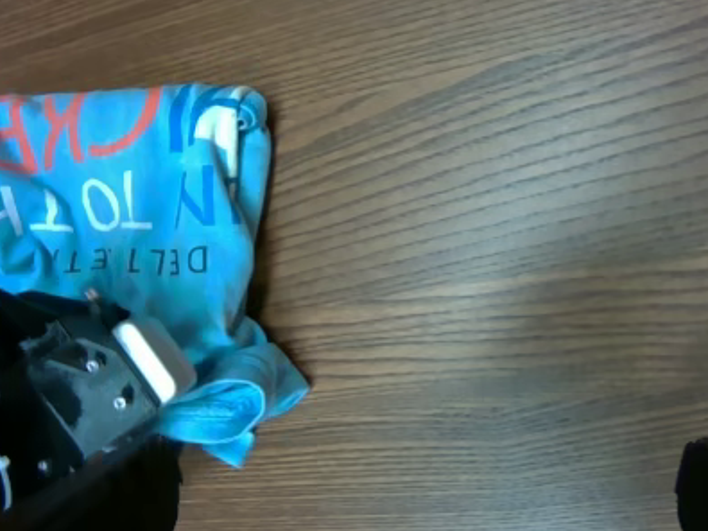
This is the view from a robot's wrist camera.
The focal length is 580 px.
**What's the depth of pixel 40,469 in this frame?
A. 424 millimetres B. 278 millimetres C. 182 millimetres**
B

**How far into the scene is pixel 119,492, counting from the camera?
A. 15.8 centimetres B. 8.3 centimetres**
B

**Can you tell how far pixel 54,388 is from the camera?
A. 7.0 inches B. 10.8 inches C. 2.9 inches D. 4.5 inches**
B

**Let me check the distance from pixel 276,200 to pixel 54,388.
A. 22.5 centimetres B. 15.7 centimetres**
B

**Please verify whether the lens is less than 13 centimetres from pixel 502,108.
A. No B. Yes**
A

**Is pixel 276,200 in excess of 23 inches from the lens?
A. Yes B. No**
B

